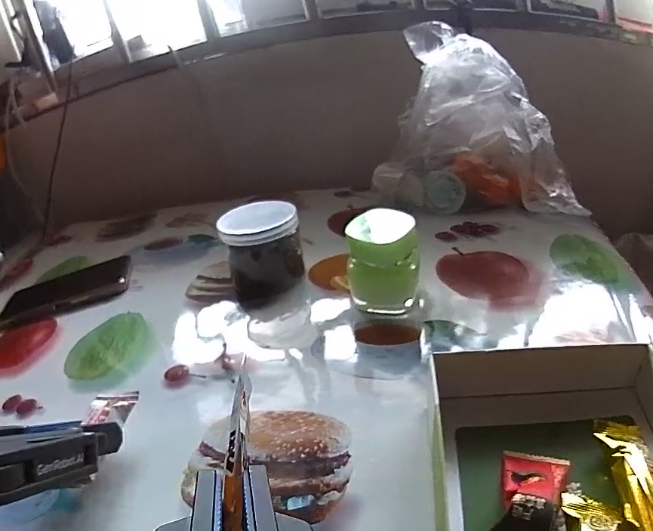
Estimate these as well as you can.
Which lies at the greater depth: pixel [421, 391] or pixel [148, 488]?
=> Pixel [421, 391].
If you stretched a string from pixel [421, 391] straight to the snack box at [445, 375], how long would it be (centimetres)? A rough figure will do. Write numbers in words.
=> Three centimetres.
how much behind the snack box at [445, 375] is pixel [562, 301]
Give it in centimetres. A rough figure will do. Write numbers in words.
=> Nine centimetres.
